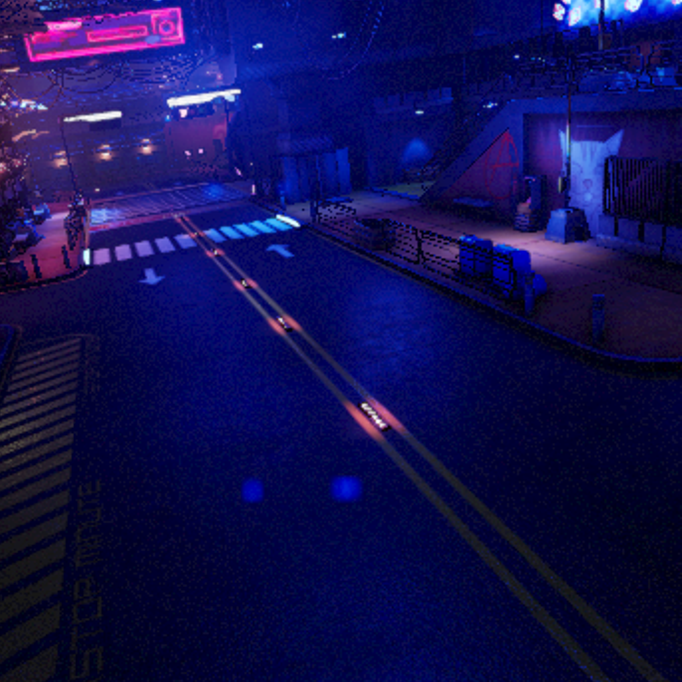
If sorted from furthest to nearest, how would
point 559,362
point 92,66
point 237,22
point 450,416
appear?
point 92,66 > point 237,22 > point 559,362 > point 450,416

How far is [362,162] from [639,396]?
29955 millimetres

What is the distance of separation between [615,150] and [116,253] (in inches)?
863

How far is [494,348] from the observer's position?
15.0 metres

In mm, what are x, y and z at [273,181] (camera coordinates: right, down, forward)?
(-4470, -10224, 40052)

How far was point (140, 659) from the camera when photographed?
7.37 m

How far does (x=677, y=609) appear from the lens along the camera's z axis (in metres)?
7.69

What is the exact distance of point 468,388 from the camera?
13214mm

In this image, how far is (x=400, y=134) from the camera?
38800mm

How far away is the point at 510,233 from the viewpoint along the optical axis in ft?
80.4

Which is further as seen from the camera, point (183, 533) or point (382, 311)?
point (382, 311)

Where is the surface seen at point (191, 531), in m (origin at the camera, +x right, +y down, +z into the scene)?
(-2.29, 2.87, 9.52)

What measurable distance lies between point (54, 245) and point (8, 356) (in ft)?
58.8

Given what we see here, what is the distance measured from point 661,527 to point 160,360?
1164 cm

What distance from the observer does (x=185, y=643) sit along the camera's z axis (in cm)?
756

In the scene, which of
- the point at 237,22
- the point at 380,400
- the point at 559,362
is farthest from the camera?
the point at 237,22

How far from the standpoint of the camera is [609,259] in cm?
2003

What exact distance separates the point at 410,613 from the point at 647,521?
11.7 feet

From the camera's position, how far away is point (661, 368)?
13.2 m

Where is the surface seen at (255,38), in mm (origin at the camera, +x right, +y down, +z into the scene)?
(-4757, -16491, 33706)

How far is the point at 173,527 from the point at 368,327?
8779 mm

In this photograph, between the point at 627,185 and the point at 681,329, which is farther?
the point at 627,185

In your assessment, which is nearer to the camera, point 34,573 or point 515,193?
point 34,573
